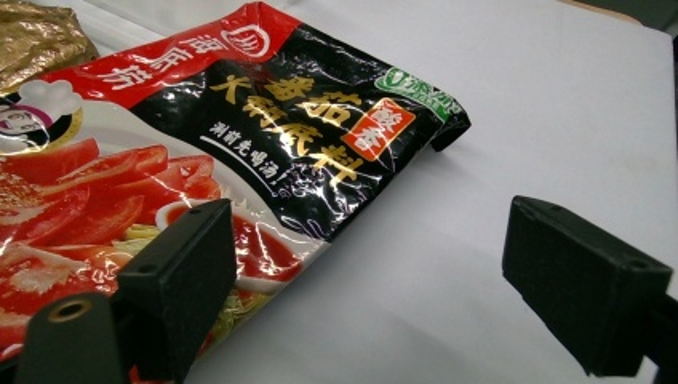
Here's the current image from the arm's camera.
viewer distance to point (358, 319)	4.9 inches
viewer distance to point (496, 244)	5.9 inches
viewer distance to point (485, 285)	5.4 inches
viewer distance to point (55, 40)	7.0 inches
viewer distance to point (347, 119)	5.7 inches
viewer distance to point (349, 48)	6.9 inches
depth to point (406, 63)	9.3 inches
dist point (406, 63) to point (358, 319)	7.0 inches
